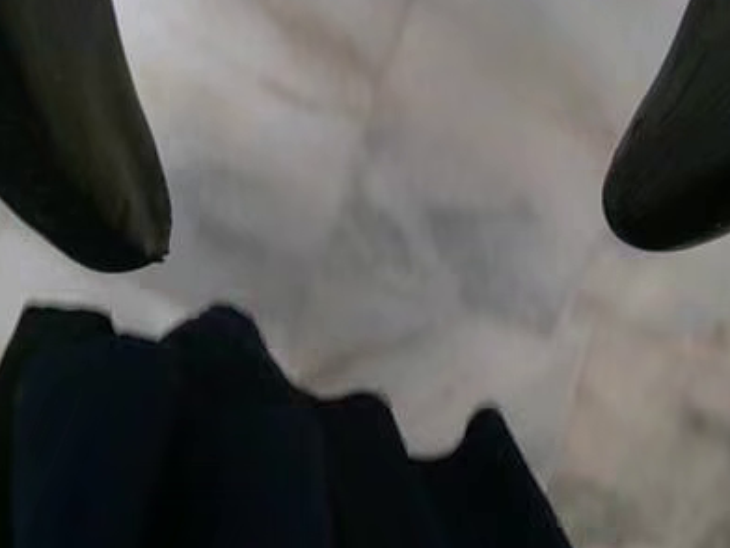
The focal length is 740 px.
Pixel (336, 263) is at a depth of 71 centimetres.
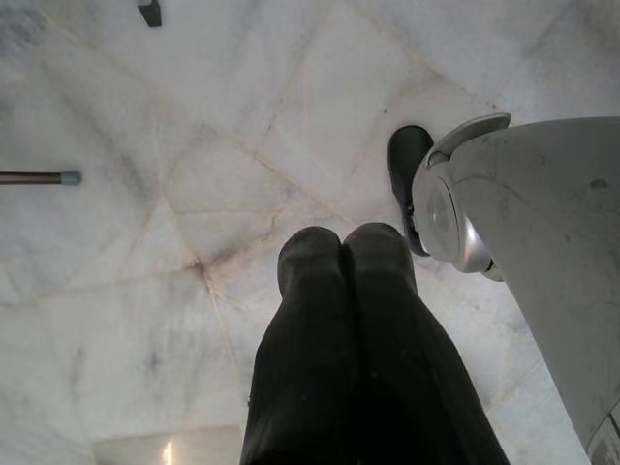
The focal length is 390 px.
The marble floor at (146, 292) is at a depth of 69 centimetres.
